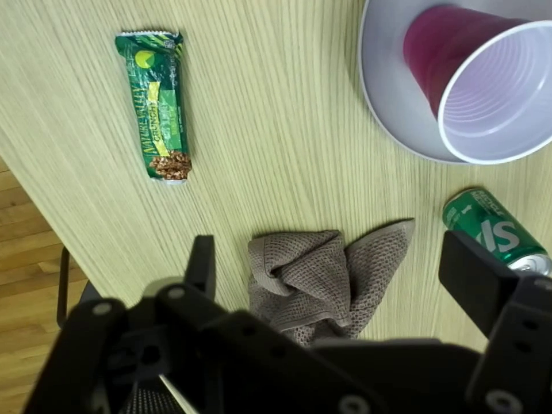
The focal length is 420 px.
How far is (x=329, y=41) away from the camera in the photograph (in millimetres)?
348

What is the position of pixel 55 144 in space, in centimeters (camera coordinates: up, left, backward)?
(5.6, 19.8, -36.5)

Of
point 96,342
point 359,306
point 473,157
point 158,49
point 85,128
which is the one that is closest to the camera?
point 96,342

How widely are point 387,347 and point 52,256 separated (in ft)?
4.857

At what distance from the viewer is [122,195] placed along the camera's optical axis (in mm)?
409

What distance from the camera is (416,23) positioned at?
340 mm

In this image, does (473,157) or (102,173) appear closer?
(473,157)

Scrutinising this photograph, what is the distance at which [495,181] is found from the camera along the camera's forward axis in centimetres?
46.7

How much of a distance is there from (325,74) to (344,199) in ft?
0.466

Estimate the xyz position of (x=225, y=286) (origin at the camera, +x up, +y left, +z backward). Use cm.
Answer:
(-9.7, 6.2, -51.0)

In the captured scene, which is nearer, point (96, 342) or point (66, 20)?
point (96, 342)

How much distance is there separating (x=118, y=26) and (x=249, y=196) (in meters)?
0.198

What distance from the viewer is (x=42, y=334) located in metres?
1.585

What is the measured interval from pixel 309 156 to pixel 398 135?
0.084 meters

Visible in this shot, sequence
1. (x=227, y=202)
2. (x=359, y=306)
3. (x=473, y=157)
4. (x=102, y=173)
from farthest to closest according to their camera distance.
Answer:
(x=359, y=306), (x=227, y=202), (x=102, y=173), (x=473, y=157)

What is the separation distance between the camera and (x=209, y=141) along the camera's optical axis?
1.268ft

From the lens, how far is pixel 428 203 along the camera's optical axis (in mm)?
472

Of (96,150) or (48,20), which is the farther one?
(96,150)

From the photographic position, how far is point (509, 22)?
0.251 m

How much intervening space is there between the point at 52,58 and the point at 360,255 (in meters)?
0.360

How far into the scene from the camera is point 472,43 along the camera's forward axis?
253mm

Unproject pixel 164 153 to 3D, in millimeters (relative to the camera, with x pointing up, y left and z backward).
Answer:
(47, 97, -358)

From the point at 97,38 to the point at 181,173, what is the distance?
0.130m
